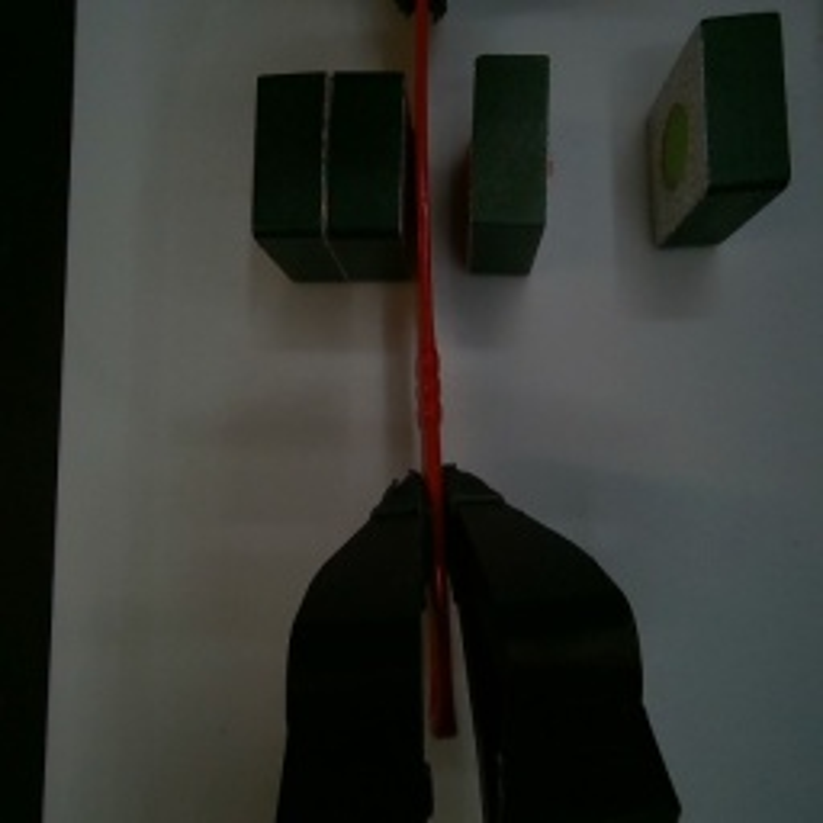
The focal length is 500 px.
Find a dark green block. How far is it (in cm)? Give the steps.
Location: (509, 130)
Opposite edges: (470, 162), (544, 165)
Apparent size = sqrt((544 - 470)^2 + (165 - 162)^2) = 74 px
Physical size: about 1.6 cm
Distance from the camera = focal length * physical size / apparent size = 500 * 1.6 / 74 = 10.8 cm
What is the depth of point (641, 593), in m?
0.134
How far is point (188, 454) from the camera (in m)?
0.145
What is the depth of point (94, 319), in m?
0.149
